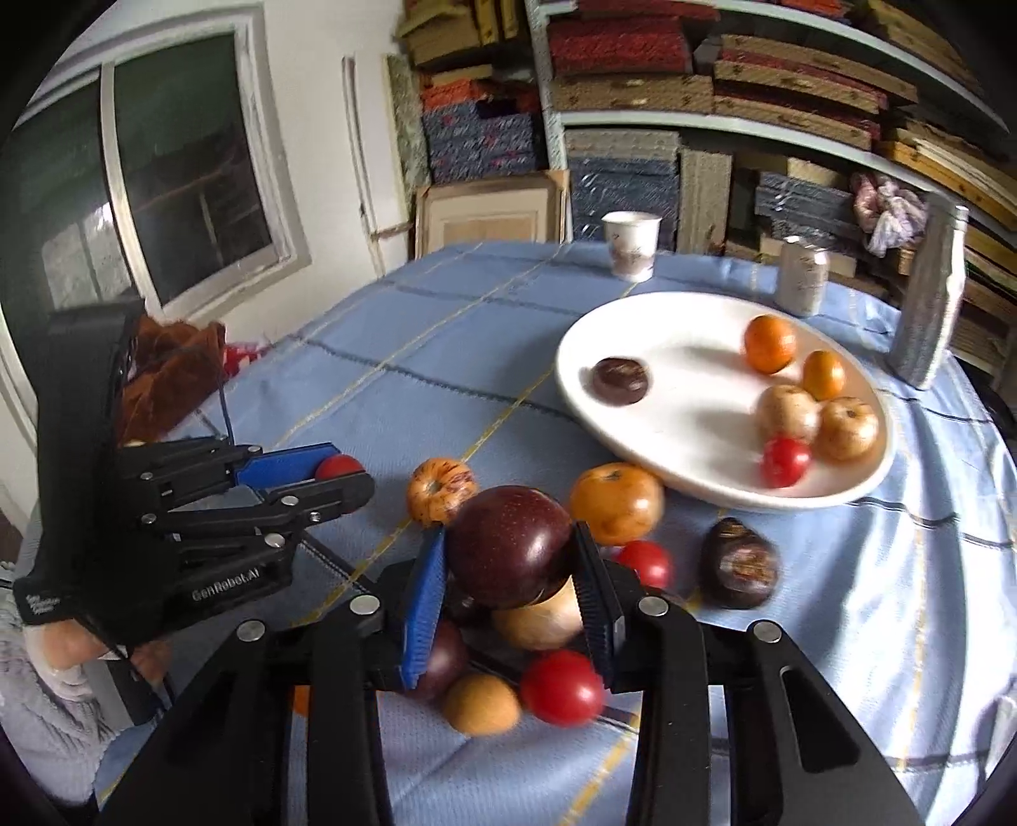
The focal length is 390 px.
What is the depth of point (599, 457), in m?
0.237
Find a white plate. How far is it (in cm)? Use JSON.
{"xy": [690, 431], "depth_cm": 23.4}
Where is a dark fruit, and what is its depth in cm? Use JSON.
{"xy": [506, 537], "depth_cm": 10.6}
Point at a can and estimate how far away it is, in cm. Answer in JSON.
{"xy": [803, 268], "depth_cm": 33.0}
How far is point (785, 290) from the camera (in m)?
0.365
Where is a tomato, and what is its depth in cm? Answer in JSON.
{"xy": [563, 689], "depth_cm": 11.7}
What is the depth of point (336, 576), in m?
0.192
